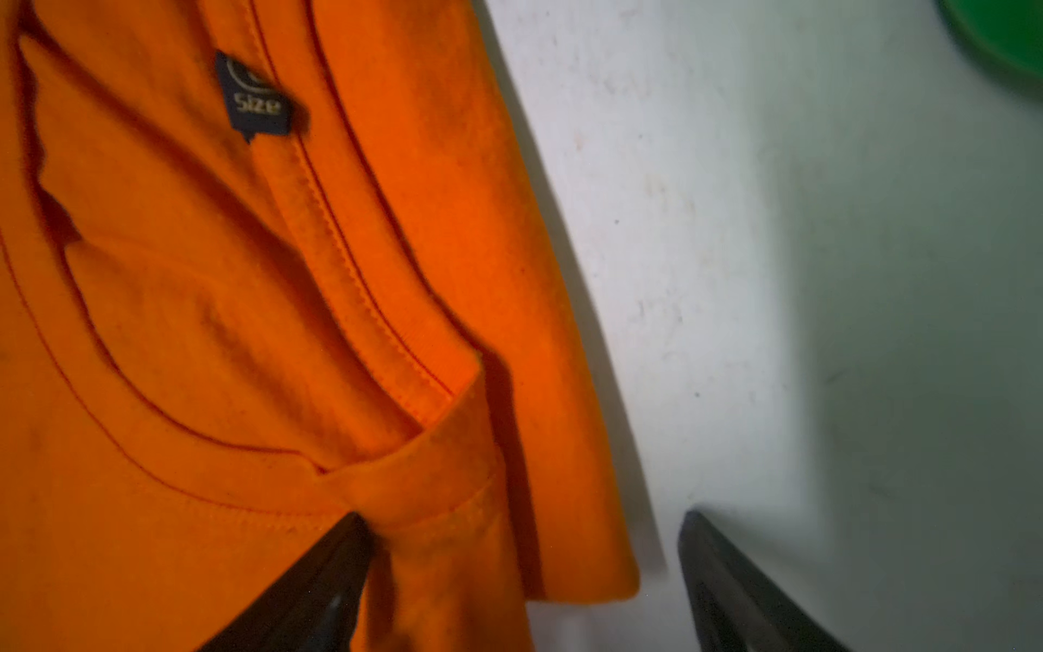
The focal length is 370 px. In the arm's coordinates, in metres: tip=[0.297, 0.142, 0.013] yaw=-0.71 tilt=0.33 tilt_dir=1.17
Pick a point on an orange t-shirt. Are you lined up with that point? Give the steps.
Orange t-shirt: at (291, 340)
Spot straight below the gripper: (523, 532)
Gap right in the picture: about -0.054 m
Gap up in the picture: about 0.047 m
Picture right, in the arm's axes = (cos(yaw), sin(yaw)) = (cos(-0.71), sin(-0.71)) = (0.758, -0.652)
Picture up, in the arm's axes = (-sin(yaw), cos(yaw)) = (0.652, 0.758)
Move = gap right * picture right + gap up * picture up = -0.054 * (0.758, -0.652) + 0.047 * (0.652, 0.758) = (-0.010, 0.071) m
Target = tip + move = (0.297, 0.142) + (-0.010, 0.071) = (0.287, 0.213) m
Distance to move = sqrt((-0.010)^2 + 0.071^2) = 0.072 m
Lined up (within 0.02 m)? 0.072 >= 0.02, so no
